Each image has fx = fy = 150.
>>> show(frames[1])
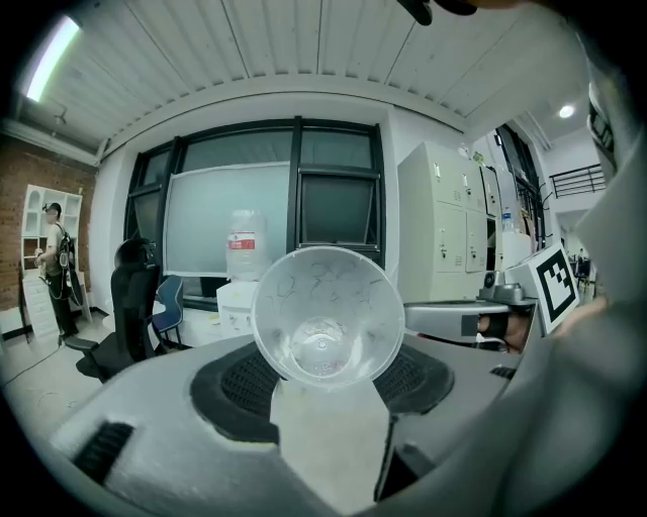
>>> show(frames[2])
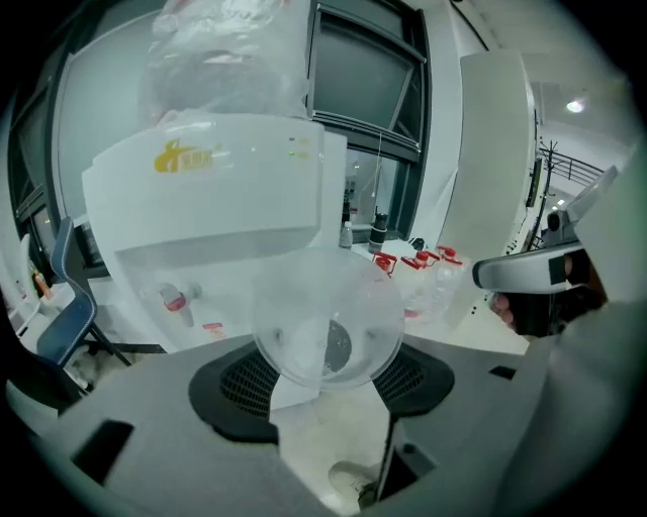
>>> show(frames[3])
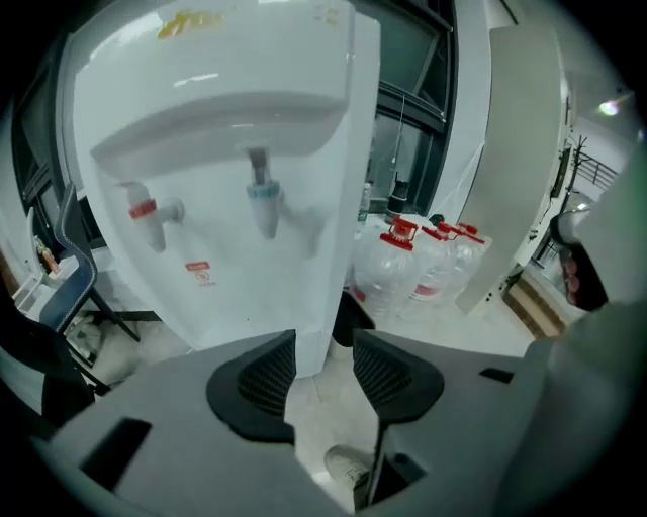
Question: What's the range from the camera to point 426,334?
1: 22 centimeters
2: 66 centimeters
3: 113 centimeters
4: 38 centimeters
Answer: 2

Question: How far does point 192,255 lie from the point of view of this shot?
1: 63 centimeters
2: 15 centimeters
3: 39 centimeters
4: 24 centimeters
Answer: 2

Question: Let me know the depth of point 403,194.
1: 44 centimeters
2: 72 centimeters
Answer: 2

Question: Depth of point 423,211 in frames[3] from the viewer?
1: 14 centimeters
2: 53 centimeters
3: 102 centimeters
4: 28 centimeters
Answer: 3

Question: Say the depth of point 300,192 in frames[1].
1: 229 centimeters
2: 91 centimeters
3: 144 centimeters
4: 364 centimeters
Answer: 3

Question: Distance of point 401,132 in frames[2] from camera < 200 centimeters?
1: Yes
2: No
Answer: 1

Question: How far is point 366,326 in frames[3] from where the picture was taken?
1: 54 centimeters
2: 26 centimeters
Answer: 1

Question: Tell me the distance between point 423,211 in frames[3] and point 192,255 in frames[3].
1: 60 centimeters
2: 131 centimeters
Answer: 2

